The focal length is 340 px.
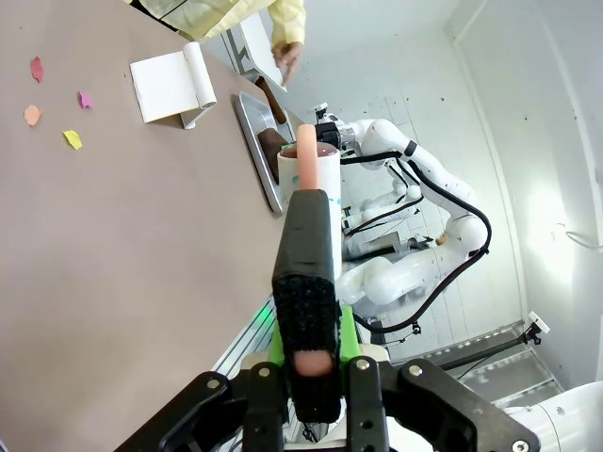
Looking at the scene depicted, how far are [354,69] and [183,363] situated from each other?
4.472 metres

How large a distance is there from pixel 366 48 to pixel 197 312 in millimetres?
4530

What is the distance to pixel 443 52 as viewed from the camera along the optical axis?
3.752 m

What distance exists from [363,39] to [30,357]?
4703 mm

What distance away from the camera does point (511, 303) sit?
13.196 ft

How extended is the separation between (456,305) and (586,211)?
2.416m

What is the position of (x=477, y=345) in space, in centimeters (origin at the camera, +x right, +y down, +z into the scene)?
(229.1, 137.7, 409.1)

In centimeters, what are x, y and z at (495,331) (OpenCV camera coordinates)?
(258.3, 122.2, 411.6)

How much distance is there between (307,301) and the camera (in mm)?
97

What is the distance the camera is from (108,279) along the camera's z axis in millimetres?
304

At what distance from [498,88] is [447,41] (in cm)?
125.9

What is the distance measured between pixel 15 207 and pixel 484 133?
180.49 inches

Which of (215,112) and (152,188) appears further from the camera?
(215,112)

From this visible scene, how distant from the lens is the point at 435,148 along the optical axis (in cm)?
397.1

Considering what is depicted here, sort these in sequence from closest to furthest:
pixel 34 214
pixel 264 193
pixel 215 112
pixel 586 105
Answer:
1. pixel 34 214
2. pixel 215 112
3. pixel 264 193
4. pixel 586 105

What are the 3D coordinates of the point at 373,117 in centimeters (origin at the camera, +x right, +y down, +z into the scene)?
(83.5, -161.5, 409.2)

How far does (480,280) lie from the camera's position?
13.410ft

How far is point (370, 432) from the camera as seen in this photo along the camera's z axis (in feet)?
0.249

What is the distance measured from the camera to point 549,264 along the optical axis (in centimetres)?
293.7

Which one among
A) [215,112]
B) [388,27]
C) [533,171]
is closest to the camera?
[215,112]

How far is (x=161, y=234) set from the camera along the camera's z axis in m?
0.413

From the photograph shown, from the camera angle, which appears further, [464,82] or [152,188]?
[464,82]
